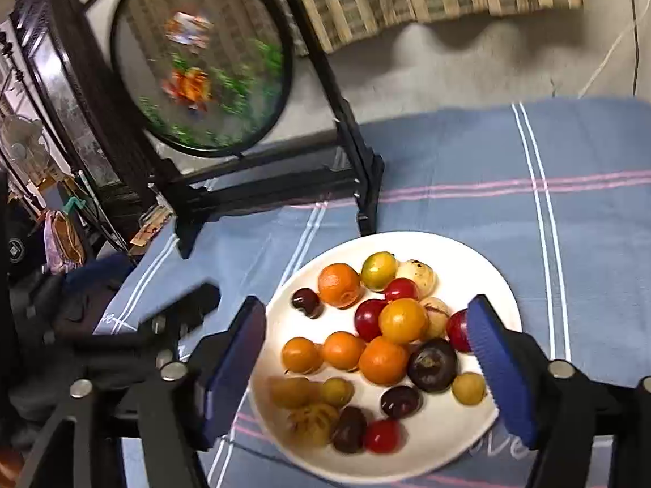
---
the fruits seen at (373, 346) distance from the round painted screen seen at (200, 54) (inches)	15.4
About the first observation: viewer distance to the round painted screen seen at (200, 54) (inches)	14.7
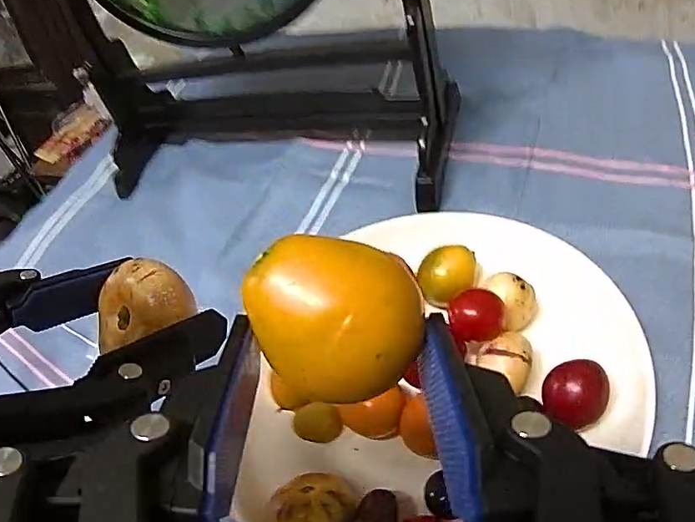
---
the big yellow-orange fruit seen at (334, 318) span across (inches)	1.5
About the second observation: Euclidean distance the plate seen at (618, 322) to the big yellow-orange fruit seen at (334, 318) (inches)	9.2
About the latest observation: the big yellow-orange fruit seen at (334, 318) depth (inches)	4.0
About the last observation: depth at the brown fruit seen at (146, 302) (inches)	6.5
